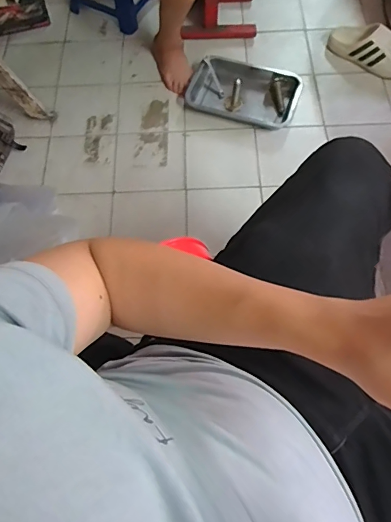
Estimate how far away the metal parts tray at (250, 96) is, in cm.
125.5
